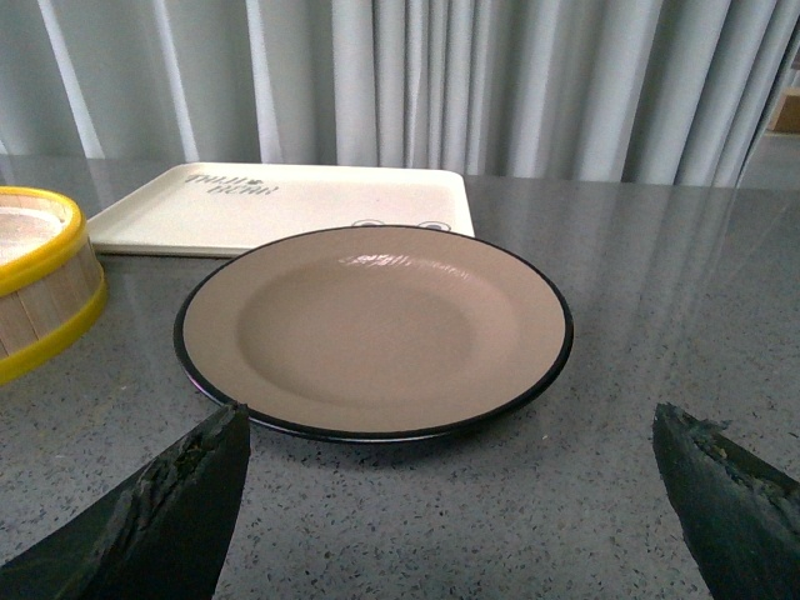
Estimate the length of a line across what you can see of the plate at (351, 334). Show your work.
True size ≈ 21.3 cm
Edge pixels: (175, 334), (571, 334)
Size in the image = 571 − 175 = 396 px
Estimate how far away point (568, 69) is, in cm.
64.2
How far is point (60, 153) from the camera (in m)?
0.786
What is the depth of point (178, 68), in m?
0.657
